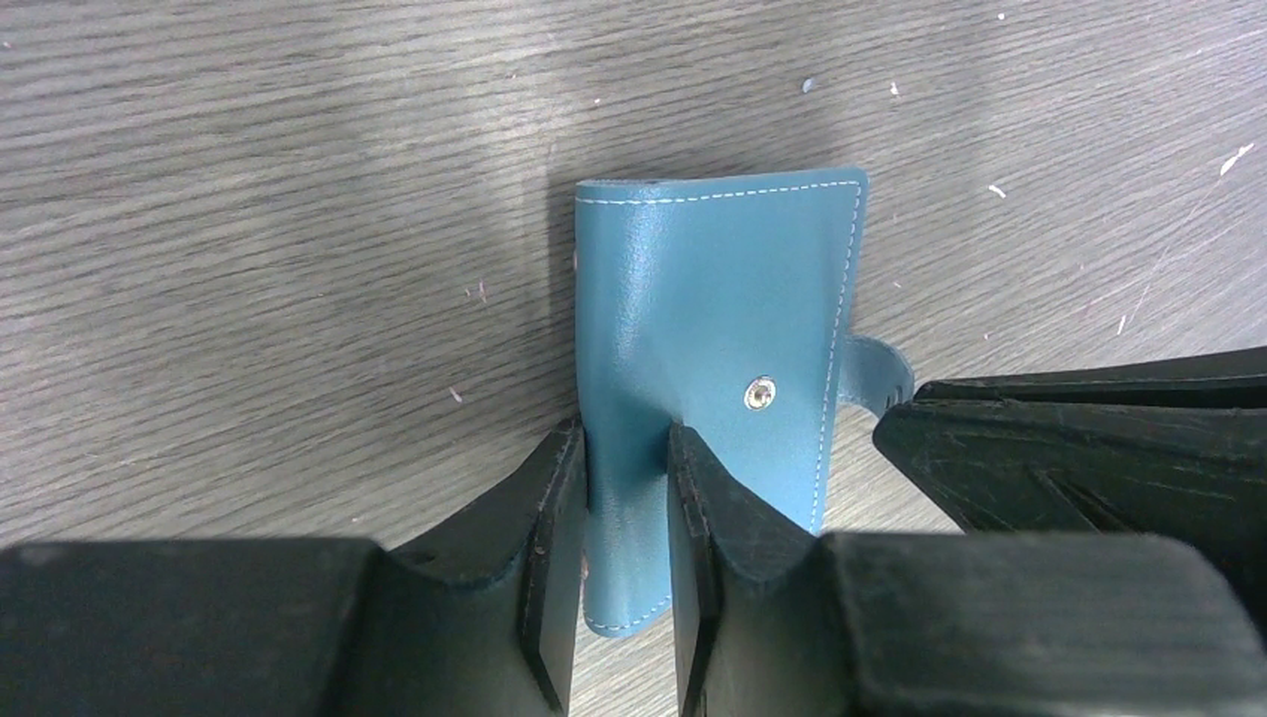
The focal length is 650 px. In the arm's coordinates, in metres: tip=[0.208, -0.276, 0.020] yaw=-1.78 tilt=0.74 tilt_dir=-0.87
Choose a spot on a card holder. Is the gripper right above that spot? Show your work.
Card holder: pixel (719, 350)
Spot straight below the gripper: (619, 439)
Gap right in the image ≈ 0.019 m
Gap up in the image ≈ 0.021 m
Image right, in the arm's axes = (cos(yaw), sin(yaw)) = (cos(-1.78), sin(-1.78)) = (-0.208, -0.978)
Image up, in the arm's axes = (-sin(yaw), cos(yaw)) = (0.978, -0.208)
Move = gap right × image right + gap up × image up = 0.019 × (-0.208, -0.978) + 0.021 × (0.978, -0.208) = (0.017, -0.023) m
Target = tip + move = (0.208, -0.276) + (0.017, -0.023) = (0.225, -0.299) m
Distance to move = √(0.017² + (-0.023)²) = 0.029 m
Lined up (within 0.02 m)? 0.029 ≥ 0.02, so no
